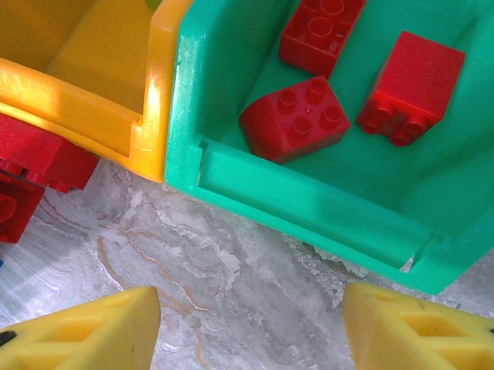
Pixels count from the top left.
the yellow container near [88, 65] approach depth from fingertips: 4.9in
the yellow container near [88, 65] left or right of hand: left
